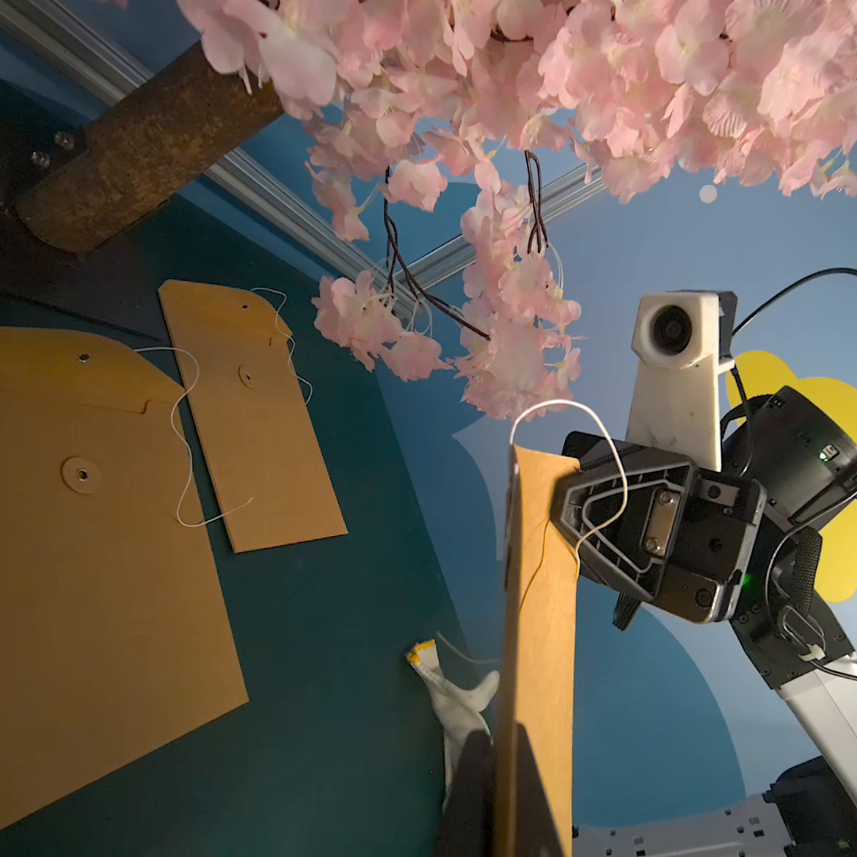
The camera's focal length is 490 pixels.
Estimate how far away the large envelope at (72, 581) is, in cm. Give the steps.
Physical span ≈ 24.2 cm
Endpoints: (32, 329), (103, 775)
Span in the image = √((103 - 32)² + (775 - 329)²) = 452 px
Depth = focal length · physical span / span in the image = 490 · 24.2 / 452 = 26.2 cm
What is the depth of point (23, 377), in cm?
29.6
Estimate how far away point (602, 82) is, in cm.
24.6
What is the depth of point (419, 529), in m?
0.75
